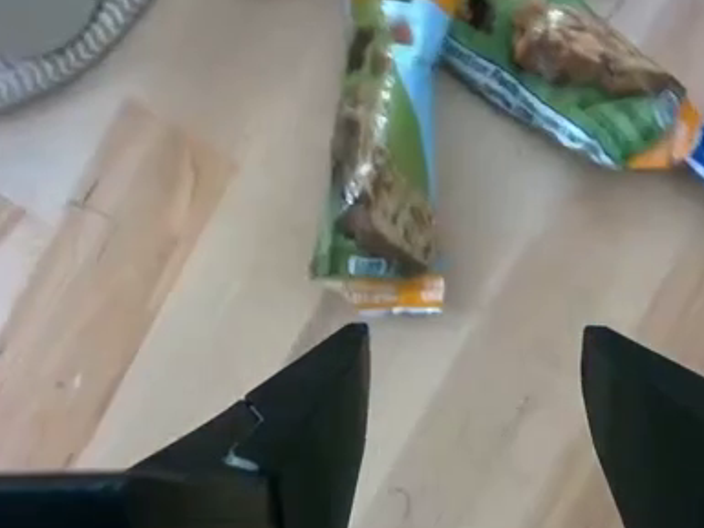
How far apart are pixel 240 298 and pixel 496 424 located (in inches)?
3.57

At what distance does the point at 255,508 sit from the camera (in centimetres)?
5.5

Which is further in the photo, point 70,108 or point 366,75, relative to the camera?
point 70,108

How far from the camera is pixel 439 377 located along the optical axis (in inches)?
7.35

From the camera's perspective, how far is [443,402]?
187mm

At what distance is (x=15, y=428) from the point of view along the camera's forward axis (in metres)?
0.210

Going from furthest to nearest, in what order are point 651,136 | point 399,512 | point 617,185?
point 399,512 > point 617,185 > point 651,136

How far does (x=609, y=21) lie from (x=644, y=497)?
0.472 feet

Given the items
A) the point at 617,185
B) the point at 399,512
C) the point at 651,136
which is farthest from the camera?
the point at 399,512

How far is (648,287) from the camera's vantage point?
0.174 meters

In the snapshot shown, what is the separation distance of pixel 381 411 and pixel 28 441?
0.118 meters

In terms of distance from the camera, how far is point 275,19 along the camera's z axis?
184 mm

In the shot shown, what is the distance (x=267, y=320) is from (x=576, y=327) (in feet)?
0.319

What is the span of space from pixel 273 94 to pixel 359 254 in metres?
0.060

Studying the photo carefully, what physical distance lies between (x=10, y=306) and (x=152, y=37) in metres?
0.099

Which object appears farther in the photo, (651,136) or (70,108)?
(70,108)

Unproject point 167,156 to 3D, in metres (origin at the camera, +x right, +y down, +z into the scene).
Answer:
(-0.057, -0.034, 0.193)

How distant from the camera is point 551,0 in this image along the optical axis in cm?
15.3

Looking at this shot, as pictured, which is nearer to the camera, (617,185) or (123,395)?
(617,185)

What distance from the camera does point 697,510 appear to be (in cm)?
6.5

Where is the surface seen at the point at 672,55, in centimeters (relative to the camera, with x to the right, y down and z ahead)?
(9.6, -6.3, 16.6)

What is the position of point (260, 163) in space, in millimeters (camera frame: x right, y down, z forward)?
(-28, -32, 189)

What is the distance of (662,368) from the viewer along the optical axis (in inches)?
3.20
